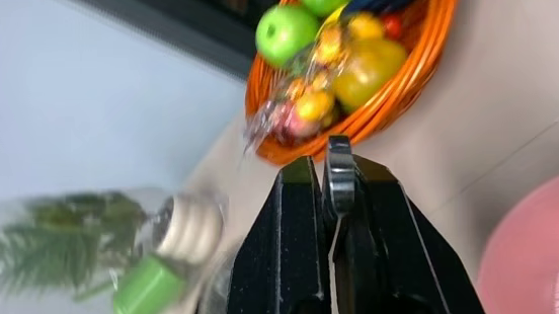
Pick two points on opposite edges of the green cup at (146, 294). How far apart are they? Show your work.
Real size ≈ 7.2 cm
Endpoints: (125, 274), (163, 311)
Apparent size = √((163 - 125)² + (311 - 274)²) = 53 px
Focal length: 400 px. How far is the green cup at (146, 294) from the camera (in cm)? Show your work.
Distance from the camera = focal length · real size / apparent size = 400 · 7.2 / 53 = 54.3 cm
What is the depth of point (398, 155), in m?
0.35
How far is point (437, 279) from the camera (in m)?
0.06
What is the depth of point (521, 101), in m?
0.27
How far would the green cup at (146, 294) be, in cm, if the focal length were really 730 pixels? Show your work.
Distance from the camera = focal length · real size / apparent size = 730 · 7.2 / 53 = 99.2 cm
